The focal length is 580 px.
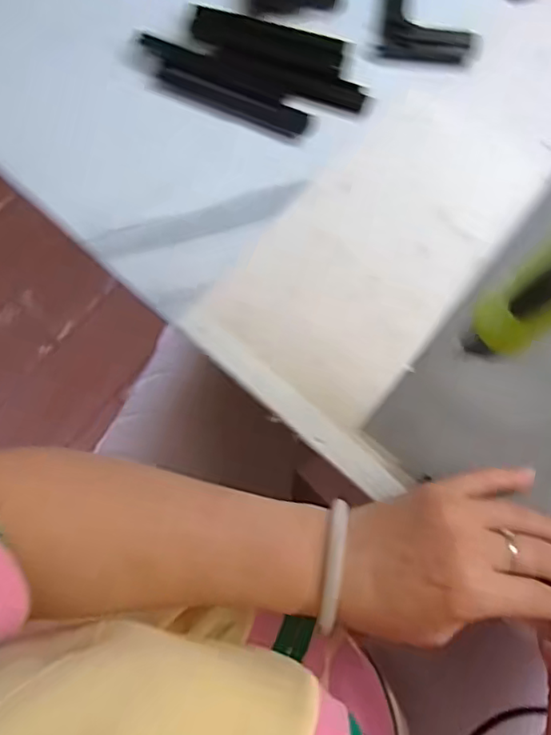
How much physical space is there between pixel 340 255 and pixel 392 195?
0.058m

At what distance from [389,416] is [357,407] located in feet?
0.073

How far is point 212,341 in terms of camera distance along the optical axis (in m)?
0.405

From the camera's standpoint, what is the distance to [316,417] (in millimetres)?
394

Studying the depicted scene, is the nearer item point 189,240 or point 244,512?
point 244,512

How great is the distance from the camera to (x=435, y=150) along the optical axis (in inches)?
15.67

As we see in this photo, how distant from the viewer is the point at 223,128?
42.8cm

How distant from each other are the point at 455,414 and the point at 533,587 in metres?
0.111

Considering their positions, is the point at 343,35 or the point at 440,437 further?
the point at 343,35

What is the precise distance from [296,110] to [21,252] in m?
1.005

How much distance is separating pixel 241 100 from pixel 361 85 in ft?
0.302

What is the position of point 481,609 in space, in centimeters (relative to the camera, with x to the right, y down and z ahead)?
(10.8, 12.3, 30.3)

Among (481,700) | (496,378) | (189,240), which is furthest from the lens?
(481,700)

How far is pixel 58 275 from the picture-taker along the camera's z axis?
4.050 ft

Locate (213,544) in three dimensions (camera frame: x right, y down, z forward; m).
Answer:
(-0.031, 0.095, 0.338)

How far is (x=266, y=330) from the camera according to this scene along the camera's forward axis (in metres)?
0.405

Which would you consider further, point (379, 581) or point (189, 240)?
point (189, 240)

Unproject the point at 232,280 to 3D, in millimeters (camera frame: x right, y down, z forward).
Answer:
(-29, -63, 415)

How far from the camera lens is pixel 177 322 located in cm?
41.1

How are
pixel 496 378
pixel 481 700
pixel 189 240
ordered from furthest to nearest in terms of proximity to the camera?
pixel 481 700
pixel 189 240
pixel 496 378

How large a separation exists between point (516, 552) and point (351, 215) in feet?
0.788

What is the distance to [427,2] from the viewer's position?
0.415m

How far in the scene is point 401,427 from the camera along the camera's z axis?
386 mm
